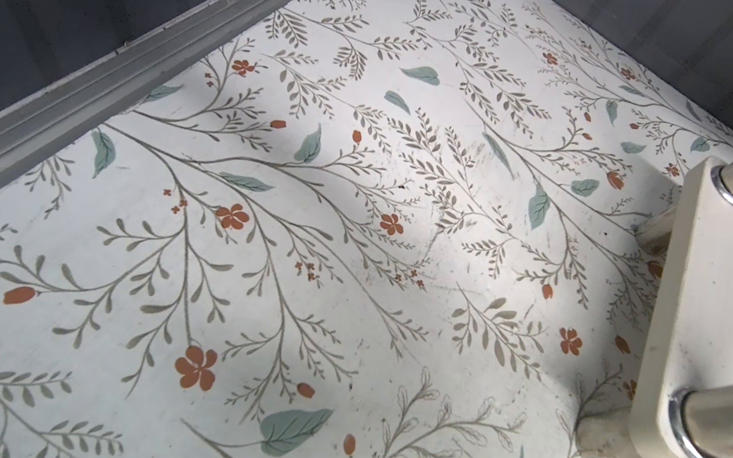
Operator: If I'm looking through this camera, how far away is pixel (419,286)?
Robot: Around 9.1in.
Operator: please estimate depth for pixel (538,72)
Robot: Around 14.2in.
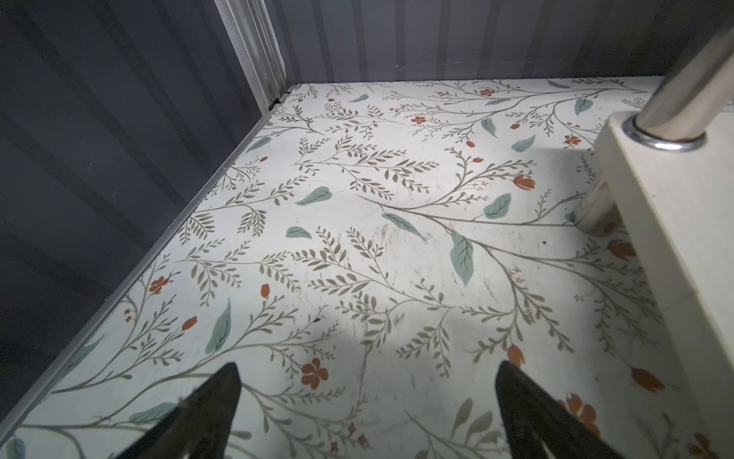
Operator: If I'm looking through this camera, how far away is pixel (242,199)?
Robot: Around 9.3in.
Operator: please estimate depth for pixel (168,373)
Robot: Around 5.9in.
